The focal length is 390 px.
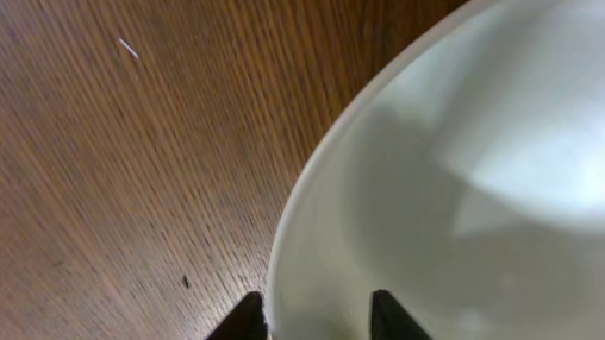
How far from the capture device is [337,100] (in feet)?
0.32

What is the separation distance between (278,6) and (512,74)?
56 millimetres

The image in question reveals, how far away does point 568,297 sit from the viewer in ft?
0.35

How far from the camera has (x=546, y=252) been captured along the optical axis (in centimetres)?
10.4

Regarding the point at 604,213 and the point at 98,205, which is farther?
the point at 98,205

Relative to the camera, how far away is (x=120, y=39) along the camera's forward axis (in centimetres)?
9.7

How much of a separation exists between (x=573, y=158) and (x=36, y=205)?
154 millimetres

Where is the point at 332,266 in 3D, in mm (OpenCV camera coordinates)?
(8, 25, 98)

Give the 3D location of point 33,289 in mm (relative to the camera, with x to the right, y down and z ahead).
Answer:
(-96, 43, 142)

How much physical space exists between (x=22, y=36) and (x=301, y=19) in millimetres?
70

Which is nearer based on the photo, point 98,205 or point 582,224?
point 582,224

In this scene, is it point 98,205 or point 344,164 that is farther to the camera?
point 98,205

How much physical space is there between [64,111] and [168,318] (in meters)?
0.08

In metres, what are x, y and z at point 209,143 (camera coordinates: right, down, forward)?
(-0.025, -0.007, 0.107)

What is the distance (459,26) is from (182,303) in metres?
0.12

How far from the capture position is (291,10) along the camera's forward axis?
0.09 metres

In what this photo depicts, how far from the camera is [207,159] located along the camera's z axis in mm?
110

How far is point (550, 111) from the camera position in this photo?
88 millimetres

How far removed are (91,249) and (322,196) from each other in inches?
3.32

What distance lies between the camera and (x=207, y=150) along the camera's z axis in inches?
4.26

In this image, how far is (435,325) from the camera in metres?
0.11
